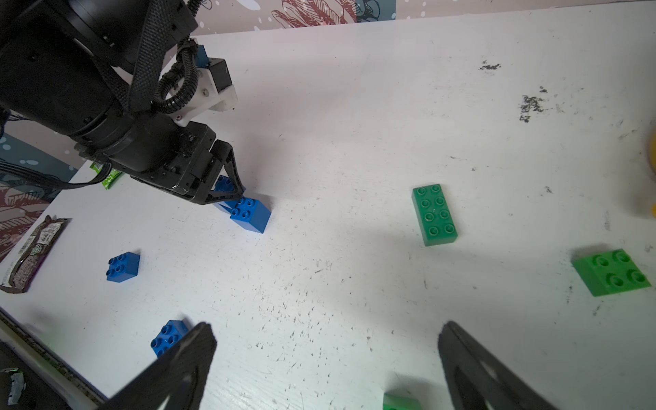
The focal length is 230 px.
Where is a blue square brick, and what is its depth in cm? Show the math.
Pixel: (249, 214)
Endpoints: (234, 207), (267, 221)
Size in the image = √((267 - 234)² + (221 - 207)²) = 36 px
Physical size ≈ 4.7 cm
Distance from the camera = focal length × physical size / size in the image = 230 × 4.7 / 36 = 30.0 cm
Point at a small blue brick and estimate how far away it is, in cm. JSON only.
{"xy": [124, 265], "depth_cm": 33.6}
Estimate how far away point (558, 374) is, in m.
0.196
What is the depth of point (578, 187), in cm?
25.6
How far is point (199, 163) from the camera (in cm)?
22.5
